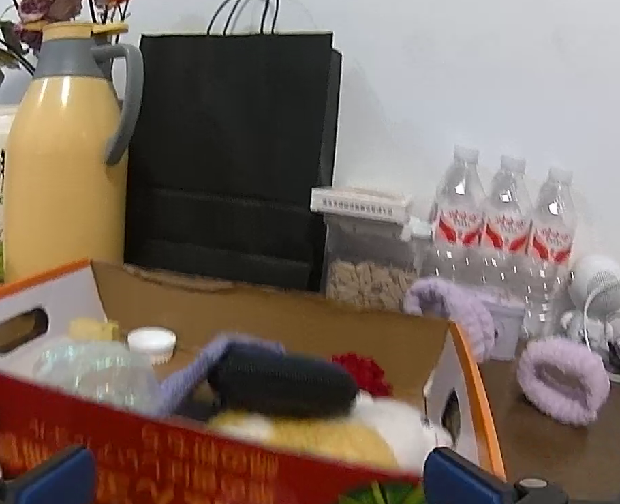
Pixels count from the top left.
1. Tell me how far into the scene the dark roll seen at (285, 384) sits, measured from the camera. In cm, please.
21.9 cm
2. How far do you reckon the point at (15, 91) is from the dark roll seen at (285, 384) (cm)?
78.6 cm
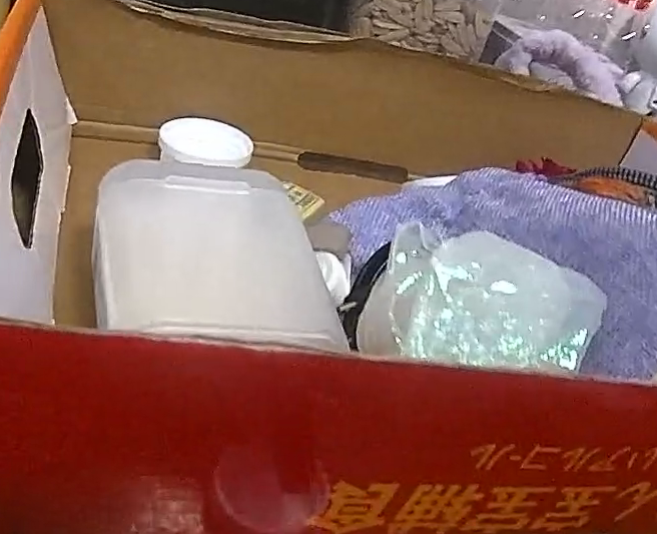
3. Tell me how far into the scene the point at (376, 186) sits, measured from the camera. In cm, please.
36.2 cm
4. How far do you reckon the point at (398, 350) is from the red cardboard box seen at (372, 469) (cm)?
2.7 cm
